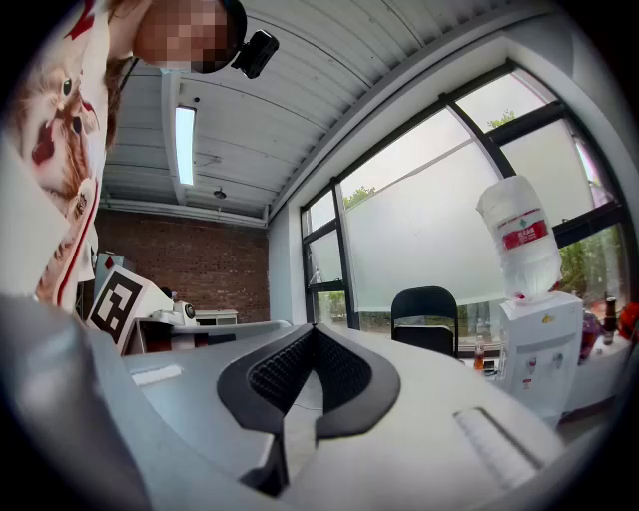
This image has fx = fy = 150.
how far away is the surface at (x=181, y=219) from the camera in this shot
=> 2.22 m
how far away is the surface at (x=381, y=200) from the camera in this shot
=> 1.43 m
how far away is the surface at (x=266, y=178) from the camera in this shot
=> 2.21 m
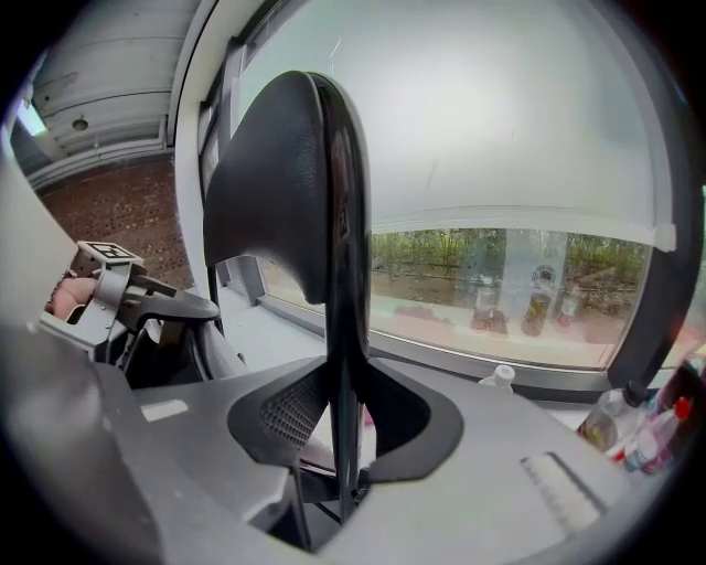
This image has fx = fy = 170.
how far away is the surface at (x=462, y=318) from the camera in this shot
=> 0.46 m
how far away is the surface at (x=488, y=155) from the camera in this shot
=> 0.22 m
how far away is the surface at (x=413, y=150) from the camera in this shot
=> 0.30 m
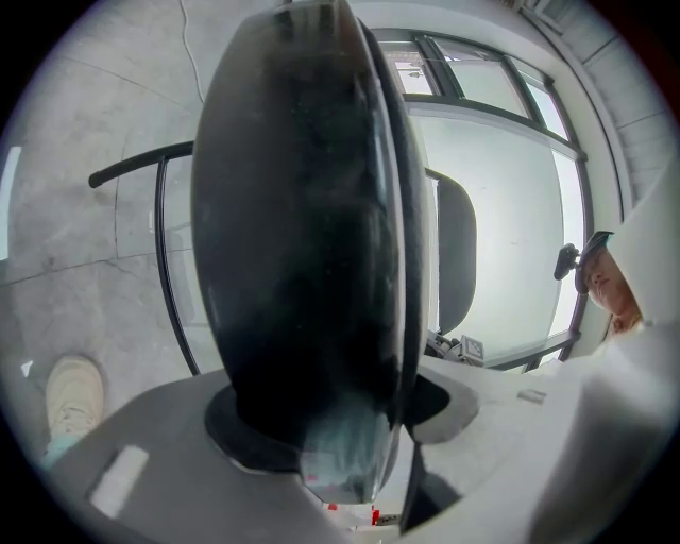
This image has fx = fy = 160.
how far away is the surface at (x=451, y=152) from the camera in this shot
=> 0.69 m
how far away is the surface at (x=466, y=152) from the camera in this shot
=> 0.66 m
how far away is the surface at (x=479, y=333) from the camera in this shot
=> 0.82 m
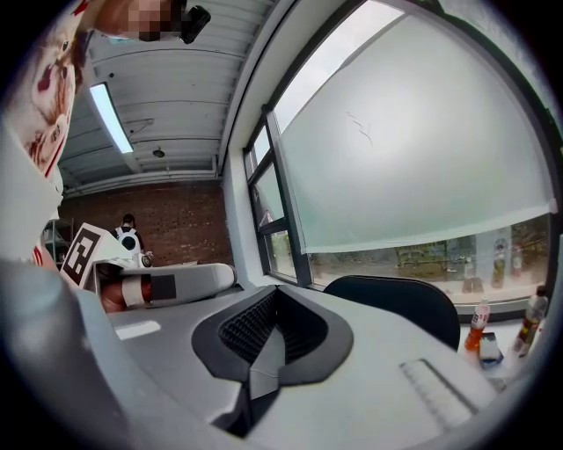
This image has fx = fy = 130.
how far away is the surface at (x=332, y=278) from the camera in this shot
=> 1.00 m
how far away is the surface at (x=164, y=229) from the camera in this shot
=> 2.10 m
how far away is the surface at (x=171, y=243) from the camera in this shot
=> 2.13 m
